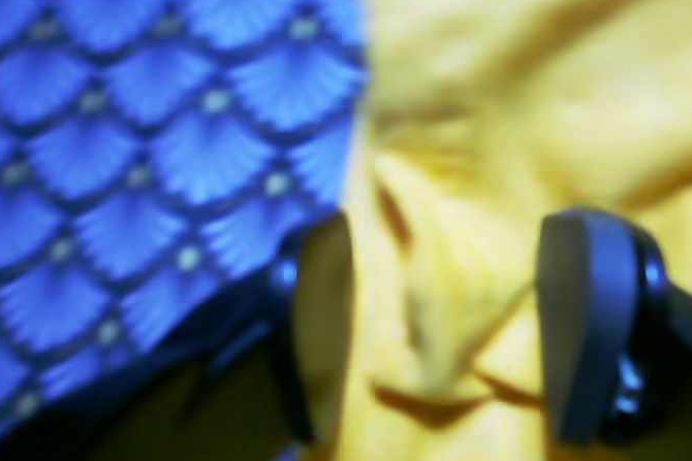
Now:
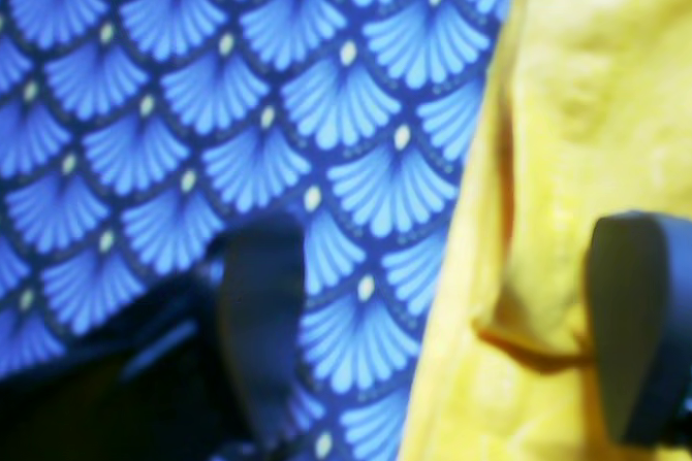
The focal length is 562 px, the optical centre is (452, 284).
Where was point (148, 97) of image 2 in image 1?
[13, 165]
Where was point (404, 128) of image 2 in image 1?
[276, 174]
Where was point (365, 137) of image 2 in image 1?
[237, 188]
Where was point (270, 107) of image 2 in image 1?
[137, 165]
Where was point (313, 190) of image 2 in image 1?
[187, 250]
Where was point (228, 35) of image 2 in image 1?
[90, 93]
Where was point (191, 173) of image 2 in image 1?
[63, 242]
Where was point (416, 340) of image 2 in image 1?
hidden
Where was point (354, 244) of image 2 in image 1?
hidden
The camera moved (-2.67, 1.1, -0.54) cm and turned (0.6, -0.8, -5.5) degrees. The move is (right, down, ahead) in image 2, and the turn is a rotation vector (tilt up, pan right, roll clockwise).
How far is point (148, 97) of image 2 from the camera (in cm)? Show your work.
In image 1: (13, 165)
Lens distortion: small
Without the rotation = (13, 165) rotated by (-0.6, 0.8, 5.5) degrees = (39, 132)
Shift in x = 39 - 148 = -109 px
Pixels from centre = 39 - 452 = -413 px
Depth = (focal length · move right - pixels from centre · move ahead) / shift = (562 · (-2.67) - (-413) · (-0.54)) / (-109) = (-1500.54 - 223.02) / (-109) = -1723.56 / (-109) = 15.8 cm
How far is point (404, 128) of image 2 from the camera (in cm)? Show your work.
In image 1: (276, 174)
Lens distortion: small
Without the rotation = (276, 174) rotated by (-0.6, 0.8, 5.5) degrees = (296, 165)
Shift in x = 296 - 404 = -108 px
Pixels from centre = 296 - 452 = -156 px
Depth = (focal length · move right - pixels from centre · move ahead) / shift = (562 · (-2.67) - (-156) · (-0.54)) / (-108) = (-1500.54 - 84.24) / (-108) = -1584.78 / (-108) = 14.7 cm
